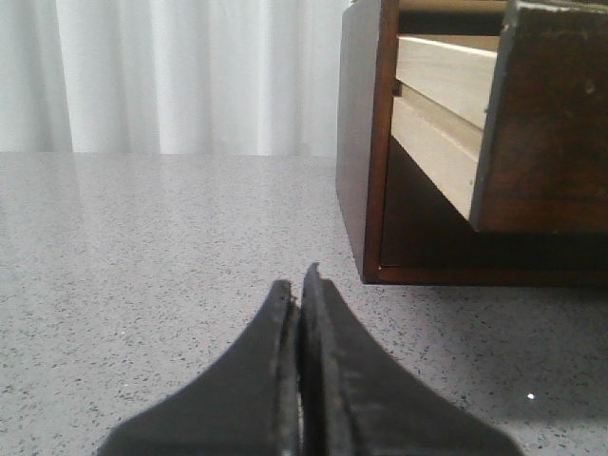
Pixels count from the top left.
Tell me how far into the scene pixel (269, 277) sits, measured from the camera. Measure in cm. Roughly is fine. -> Estimated at 36 cm.
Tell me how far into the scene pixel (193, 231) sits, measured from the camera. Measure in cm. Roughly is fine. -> Estimated at 45 cm.
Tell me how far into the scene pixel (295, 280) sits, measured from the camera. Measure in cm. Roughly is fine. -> Estimated at 36 cm.
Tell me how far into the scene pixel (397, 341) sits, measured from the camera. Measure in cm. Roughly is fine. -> Estimated at 29 cm.
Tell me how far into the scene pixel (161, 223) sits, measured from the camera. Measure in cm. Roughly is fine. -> Estimated at 47 cm.
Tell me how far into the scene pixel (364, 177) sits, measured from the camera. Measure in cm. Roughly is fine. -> Estimated at 34 cm.
